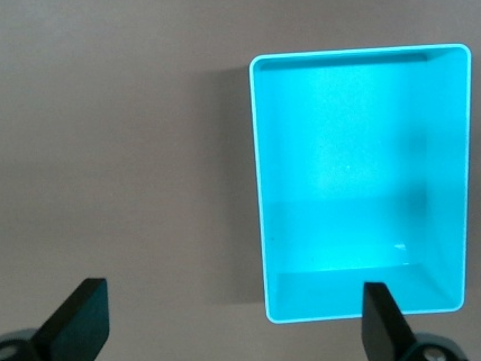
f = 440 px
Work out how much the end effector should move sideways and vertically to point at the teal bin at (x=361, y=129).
right 6 inches and up 0 inches
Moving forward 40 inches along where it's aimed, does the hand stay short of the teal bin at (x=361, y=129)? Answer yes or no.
no
